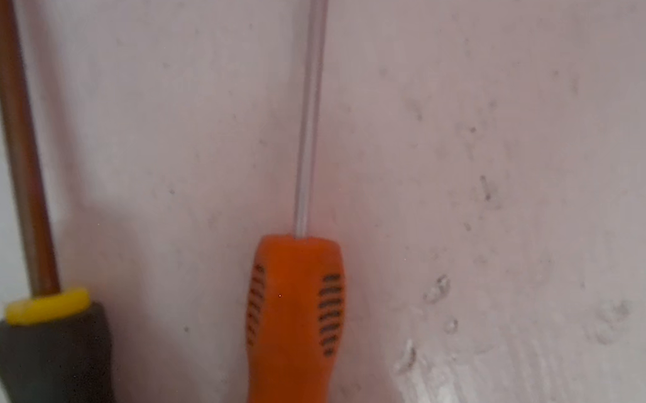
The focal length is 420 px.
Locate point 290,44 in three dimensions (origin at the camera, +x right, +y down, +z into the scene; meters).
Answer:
(-0.006, -0.027, 0.082)

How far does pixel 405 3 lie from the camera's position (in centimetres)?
8.3

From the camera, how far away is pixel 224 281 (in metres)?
0.086

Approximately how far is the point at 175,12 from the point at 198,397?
71 mm

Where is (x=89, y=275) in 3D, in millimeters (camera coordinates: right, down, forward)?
(-47, 14, 84)

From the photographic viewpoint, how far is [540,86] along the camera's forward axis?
8.5 centimetres

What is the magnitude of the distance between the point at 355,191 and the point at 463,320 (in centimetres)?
3.5

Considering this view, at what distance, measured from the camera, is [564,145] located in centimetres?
8.6

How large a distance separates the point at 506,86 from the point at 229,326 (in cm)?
7.1

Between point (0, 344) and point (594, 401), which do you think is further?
point (594, 401)

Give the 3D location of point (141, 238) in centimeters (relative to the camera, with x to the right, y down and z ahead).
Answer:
(-3.6, 0.7, 8.4)

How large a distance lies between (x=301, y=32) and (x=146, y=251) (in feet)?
0.163

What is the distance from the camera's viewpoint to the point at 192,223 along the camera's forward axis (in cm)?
8.4

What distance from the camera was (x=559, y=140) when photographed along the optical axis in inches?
3.37

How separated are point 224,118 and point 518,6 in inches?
2.31

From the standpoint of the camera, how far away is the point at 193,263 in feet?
0.279

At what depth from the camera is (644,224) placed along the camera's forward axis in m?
0.087

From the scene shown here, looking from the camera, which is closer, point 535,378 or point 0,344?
point 0,344

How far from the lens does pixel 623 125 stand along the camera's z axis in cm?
8.6
